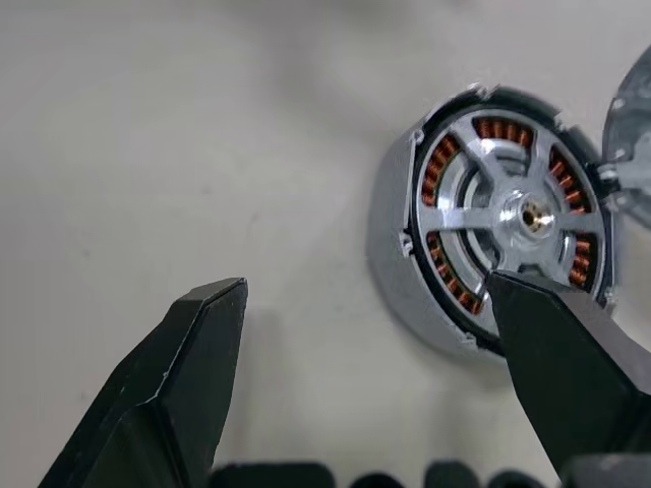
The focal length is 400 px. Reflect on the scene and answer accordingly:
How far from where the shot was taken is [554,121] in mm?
145

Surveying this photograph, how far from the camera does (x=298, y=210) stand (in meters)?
0.133

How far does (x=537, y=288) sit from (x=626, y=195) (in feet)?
0.315

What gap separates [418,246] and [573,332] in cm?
5.4

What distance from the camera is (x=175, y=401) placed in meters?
0.062

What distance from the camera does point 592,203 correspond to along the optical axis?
0.144 metres

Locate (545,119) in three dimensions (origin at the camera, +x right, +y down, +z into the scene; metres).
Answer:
(0.082, -0.045, 0.144)

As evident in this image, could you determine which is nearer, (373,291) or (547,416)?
(547,416)

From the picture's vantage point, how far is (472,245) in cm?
12.6

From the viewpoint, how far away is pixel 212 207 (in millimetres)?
125

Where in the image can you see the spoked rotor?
(512, 217)

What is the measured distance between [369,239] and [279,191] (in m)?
0.035

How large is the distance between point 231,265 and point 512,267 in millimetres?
89

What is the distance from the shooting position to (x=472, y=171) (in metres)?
0.132

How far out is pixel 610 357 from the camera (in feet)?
0.204

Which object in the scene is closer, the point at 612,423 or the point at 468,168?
the point at 612,423

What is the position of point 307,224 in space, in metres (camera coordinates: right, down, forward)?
(-0.004, -0.006, 0.133)

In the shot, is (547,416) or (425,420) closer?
(547,416)
